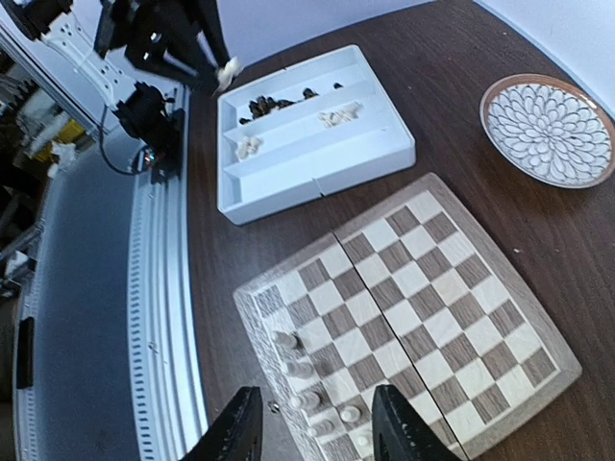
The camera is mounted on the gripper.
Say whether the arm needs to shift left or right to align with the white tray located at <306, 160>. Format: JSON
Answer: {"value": "left"}
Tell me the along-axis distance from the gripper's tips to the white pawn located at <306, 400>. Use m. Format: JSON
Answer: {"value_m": 0.140}
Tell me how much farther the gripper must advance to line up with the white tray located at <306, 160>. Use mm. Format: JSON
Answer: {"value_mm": 406}
